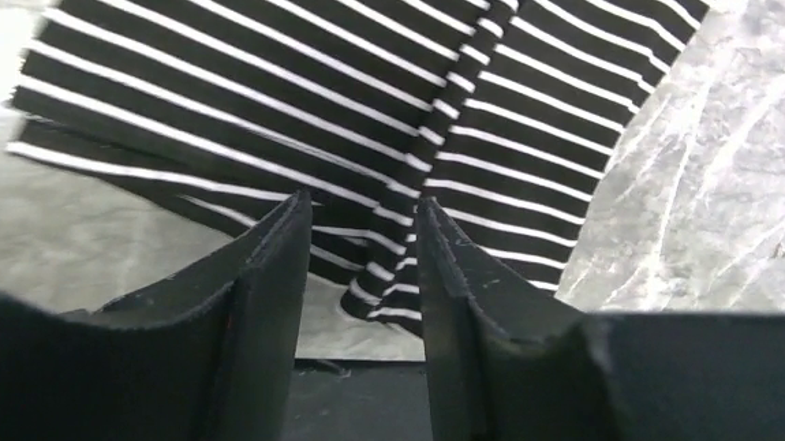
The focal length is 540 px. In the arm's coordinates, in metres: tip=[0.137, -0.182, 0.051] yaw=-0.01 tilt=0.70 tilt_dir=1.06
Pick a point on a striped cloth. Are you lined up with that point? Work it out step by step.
Striped cloth: pixel (369, 11)
Where the gripper would land if it went straight down: (325, 166)
Gap right in the picture: about 0.015 m
Gap up in the picture: about 0.052 m
Picture right, in the arm's axes = (cos(yaw), sin(yaw)) = (cos(-0.01), sin(-0.01)) = (1.000, -0.010)
Picture up, in the arm's axes = (-sin(yaw), cos(yaw)) = (0.010, 1.000)
Move = gap right * picture right + gap up * picture up = 0.015 * (1.000, -0.010) + 0.052 * (0.010, 1.000) = (0.016, 0.052) m
New position = tip + move = (0.137, -0.182) + (0.016, 0.052) = (0.153, -0.130) m
Length of the move = sqrt(0.016^2 + 0.052^2) = 0.054 m
Lined up (within 0.02 m)? 0.054 >= 0.02, so no
